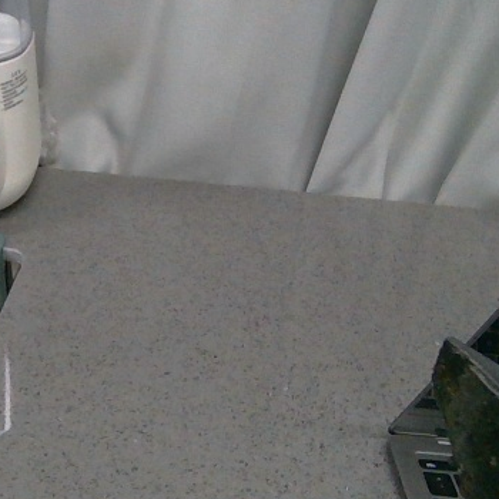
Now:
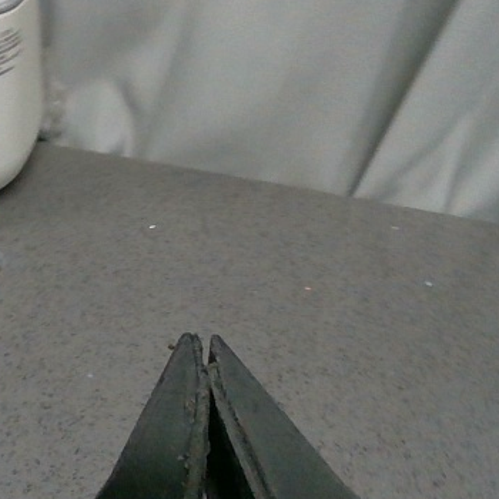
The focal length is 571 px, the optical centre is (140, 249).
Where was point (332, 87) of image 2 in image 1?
[278, 101]
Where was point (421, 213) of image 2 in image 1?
[363, 200]
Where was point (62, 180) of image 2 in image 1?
[62, 195]
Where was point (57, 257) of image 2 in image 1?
[67, 251]
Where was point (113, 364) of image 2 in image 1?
[123, 322]
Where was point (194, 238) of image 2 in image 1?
[178, 231]
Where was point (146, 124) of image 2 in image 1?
[128, 145]
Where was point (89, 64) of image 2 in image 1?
[77, 99]
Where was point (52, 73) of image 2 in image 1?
[46, 108]
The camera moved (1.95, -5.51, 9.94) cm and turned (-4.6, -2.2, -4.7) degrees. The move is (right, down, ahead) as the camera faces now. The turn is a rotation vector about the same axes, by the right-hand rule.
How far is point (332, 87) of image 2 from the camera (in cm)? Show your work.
Match in image 1: (278, 101)
Lens distortion: small
Corrected for the turn = (278, 101) rotated by (4.6, 2.2, 4.7) degrees = (319, 62)
Shift in y = 62 − 87 = -25 px
Pixels from centre = 62 − 249 = -187 px
Depth = (focal length × move down − pixels from centre × move ahead) / shift = (571 × (-5.51) − (-187) × 9.94) / (-25) = (-3146.21 − (-1858.78)) / (-25) = -1287.43 / (-25) = 51.5 cm
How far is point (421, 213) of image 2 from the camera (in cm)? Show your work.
Match in image 1: (363, 200)
Lens distortion: small
Corrected for the turn = (363, 200) rotated by (4.6, 2.2, 4.7) degrees = (396, 172)
Shift in y = 172 − 213 = -41 px
Pixels from centre = 172 − 249 = -77 px
Depth = (focal length × move down − pixels from centre × move ahead) / shift = (571 × (-5.51) − (-77) × 9.94) / (-41) = (-3146.21 − (-765.38)) / (-41) = -2380.83 / (-41) = 58.1 cm
